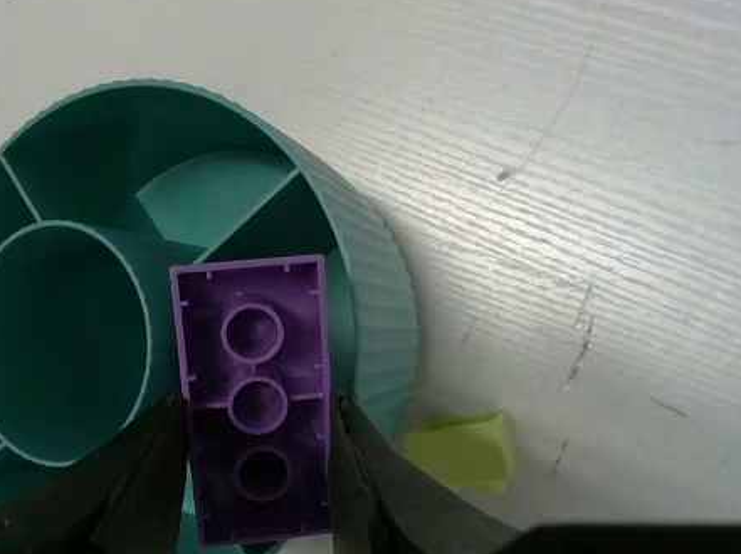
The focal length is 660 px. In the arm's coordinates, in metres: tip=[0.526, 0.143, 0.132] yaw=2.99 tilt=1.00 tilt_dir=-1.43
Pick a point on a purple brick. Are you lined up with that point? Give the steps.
Purple brick: pixel (254, 402)
Going straight down, the gripper lands at: (260, 408)
Error right in the image ≈ 0.002 m
Error up in the image ≈ 0.002 m
Image right, in the arm's axes = (cos(yaw), sin(yaw)) = (cos(2.99), sin(2.99)) = (-0.989, 0.151)
Image up, in the arm's axes = (-sin(yaw), cos(yaw)) = (-0.151, -0.989)
Move = error right × image right + error up × image up = 0.002 × (-0.989, 0.151) + 0.002 × (-0.151, -0.989) = (-0.002, -0.002) m
Target = tip + move = (0.526, 0.143) + (-0.002, -0.002) = (0.524, 0.141) m
Distance to move = √((-0.002)² + (-0.002)²) = 0.003 m
Lined up (within 0.02 m)? 0.003 < 0.02, so yes
